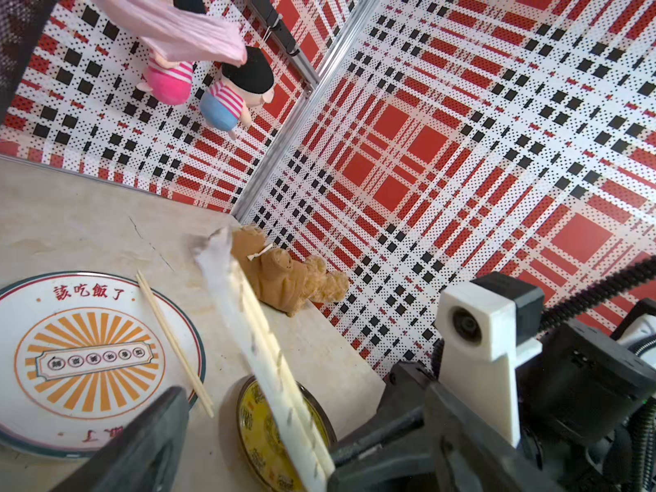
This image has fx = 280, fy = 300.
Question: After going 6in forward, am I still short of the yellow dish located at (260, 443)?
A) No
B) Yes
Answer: A) No

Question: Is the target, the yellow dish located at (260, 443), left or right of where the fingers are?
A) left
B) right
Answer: A) left

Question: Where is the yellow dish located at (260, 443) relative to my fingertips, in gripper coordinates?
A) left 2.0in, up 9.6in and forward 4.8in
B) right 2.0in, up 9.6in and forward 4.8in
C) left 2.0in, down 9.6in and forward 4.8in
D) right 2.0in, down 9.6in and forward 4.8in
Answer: C) left 2.0in, down 9.6in and forward 4.8in

